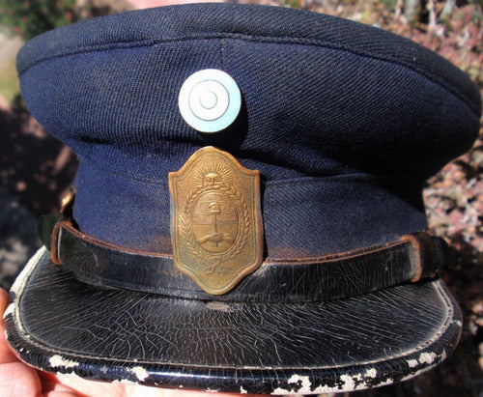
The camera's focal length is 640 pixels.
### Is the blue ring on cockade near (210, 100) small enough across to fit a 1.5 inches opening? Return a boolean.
True

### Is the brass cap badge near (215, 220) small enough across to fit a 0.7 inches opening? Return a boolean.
False

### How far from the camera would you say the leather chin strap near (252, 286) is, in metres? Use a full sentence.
From the lens, the leather chin strap near (252, 286) is about 0.283 metres away.

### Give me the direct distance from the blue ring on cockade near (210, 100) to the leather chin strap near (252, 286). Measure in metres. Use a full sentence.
Between the blue ring on cockade near (210, 100) and the leather chin strap near (252, 286), the distance is 0.084 metres.

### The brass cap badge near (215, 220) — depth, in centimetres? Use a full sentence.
The brass cap badge near (215, 220) is at a depth of 27.5 centimetres.

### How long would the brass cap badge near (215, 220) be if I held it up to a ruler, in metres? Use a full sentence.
The longest side of the brass cap badge near (215, 220) is approximately 0.063 metres.

